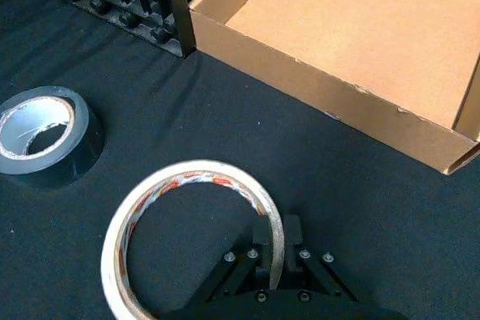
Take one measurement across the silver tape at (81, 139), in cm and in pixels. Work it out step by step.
True size ≈ 6.2 cm
Edge pixels: (49, 86), (49, 187)
Size in the image = 187 - 86 = 101 px
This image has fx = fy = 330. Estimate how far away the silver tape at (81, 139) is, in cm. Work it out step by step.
Distance from the camera = focal length * true size / size in the image = 330 * 6.2 / 101 = 20.3 cm
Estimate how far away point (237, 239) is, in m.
0.182
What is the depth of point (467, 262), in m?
0.178
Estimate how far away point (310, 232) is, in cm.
18.5
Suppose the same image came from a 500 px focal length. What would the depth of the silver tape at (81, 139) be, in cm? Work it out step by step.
Distance from the camera = focal length * true size / size in the image = 500 * 6.2 / 101 = 30.7 cm
